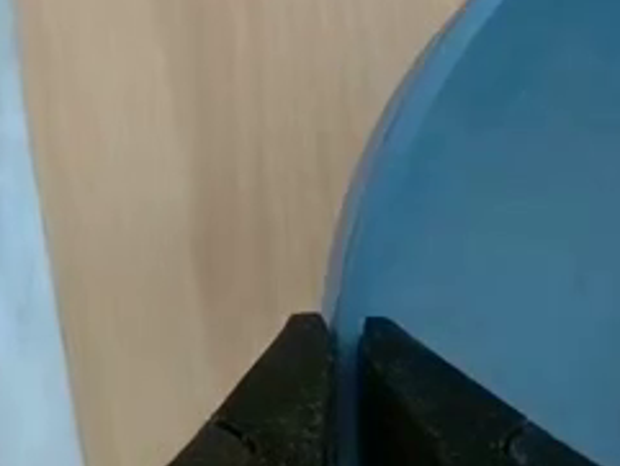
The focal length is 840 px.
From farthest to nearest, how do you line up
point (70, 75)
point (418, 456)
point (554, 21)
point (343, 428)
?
point (70, 75) > point (554, 21) > point (343, 428) > point (418, 456)

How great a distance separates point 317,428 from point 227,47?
0.18 metres

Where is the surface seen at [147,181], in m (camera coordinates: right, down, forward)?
(-0.047, -0.015, 0.238)

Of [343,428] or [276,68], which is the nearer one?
[343,428]

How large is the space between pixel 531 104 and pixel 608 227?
0.03 meters

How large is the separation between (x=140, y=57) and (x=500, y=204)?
0.14m

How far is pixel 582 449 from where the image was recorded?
0.14 metres

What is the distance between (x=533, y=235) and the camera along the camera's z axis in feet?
0.43

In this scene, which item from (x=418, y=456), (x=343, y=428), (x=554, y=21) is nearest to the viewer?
(x=418, y=456)

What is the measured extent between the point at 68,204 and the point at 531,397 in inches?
5.90

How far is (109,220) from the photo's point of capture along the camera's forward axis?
0.24m

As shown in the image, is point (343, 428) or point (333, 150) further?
point (333, 150)

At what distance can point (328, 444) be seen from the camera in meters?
0.07

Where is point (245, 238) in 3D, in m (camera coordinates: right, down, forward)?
(-0.019, 0.001, 0.240)

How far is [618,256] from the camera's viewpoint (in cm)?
13.9

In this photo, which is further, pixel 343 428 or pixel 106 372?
pixel 106 372

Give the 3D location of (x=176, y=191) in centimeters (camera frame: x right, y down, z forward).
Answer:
(-3.9, -1.2, 23.9)

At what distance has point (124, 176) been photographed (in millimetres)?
238

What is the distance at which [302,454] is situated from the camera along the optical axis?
0.07 meters

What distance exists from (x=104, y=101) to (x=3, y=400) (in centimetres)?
11.7

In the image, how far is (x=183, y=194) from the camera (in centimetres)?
23.9

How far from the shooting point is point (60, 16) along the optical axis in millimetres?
234

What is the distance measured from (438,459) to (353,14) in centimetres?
18.6
